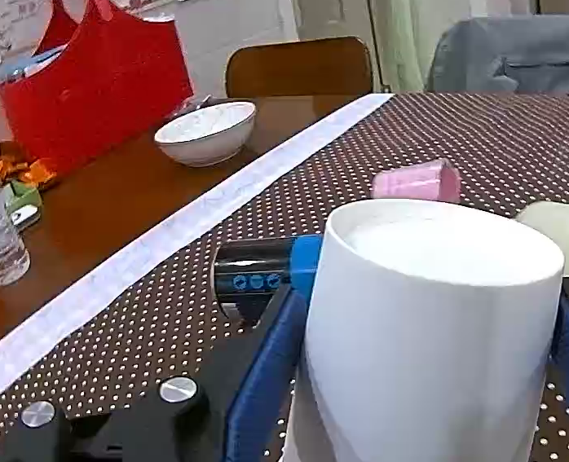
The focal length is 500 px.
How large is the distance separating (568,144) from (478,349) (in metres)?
0.551

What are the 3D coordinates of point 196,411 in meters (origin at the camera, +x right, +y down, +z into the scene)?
(-0.016, 0.030, 0.080)

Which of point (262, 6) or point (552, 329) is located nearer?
point (552, 329)

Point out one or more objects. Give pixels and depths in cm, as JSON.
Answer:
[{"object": "white cup", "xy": [413, 393], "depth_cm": 8.7}]

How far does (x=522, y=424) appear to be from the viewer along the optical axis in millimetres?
91

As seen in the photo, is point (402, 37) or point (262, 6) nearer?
point (262, 6)

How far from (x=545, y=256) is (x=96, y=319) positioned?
457 mm

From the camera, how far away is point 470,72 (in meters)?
0.957

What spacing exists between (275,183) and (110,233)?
230 millimetres

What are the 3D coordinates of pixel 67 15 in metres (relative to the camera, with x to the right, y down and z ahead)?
(-0.550, -0.475, 1.049)

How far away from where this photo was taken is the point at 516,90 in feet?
2.920

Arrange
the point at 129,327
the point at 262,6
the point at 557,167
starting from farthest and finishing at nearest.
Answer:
the point at 262,6 → the point at 557,167 → the point at 129,327

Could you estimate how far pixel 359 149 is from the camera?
67.5 cm

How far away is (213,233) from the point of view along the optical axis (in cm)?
56.4

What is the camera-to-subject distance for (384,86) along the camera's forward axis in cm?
253.8

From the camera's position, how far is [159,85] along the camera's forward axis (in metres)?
1.067

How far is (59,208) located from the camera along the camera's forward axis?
30.60 inches

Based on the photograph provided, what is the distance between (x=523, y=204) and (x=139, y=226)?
1.505 ft
